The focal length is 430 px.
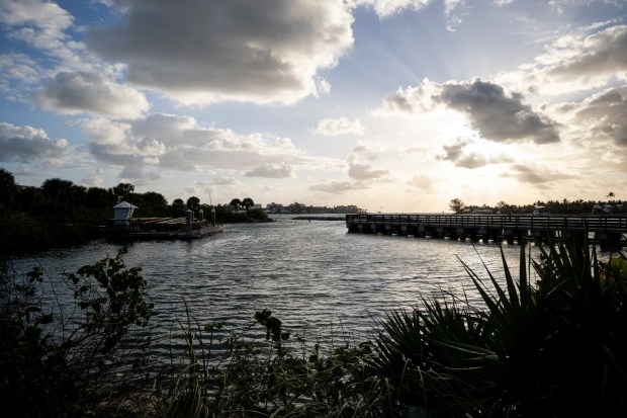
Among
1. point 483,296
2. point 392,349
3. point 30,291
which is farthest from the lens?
point 30,291

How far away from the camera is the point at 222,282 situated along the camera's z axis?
22.0m

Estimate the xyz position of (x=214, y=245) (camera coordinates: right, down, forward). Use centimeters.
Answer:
(-1091, 403, 4725)

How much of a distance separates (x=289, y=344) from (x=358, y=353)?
652 cm

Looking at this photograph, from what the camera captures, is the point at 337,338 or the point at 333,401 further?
the point at 337,338

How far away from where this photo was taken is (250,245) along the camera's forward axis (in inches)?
1948

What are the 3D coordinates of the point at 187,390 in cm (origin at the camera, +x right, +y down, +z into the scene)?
(-147, 211, 498)

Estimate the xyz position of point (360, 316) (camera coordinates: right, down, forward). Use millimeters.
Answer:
(1549, 3531, 14062)

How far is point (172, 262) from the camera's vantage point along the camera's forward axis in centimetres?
3016

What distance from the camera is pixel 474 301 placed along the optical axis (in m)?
16.0

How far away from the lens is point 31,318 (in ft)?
39.3

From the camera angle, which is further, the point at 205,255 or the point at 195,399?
the point at 205,255

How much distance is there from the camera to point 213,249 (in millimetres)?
42094

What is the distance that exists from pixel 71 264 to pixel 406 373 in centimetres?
2919

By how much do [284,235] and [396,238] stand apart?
22.4 meters

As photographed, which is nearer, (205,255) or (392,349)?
(392,349)

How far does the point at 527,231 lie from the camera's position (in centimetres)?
4781

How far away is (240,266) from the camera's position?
29.1 meters

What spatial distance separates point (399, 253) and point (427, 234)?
3090 centimetres

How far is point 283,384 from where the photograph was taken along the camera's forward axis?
4.20 metres

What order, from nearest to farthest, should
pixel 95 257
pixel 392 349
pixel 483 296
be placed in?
pixel 483 296 → pixel 392 349 → pixel 95 257

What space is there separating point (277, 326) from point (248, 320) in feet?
29.8

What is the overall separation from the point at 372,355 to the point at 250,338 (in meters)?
7.68
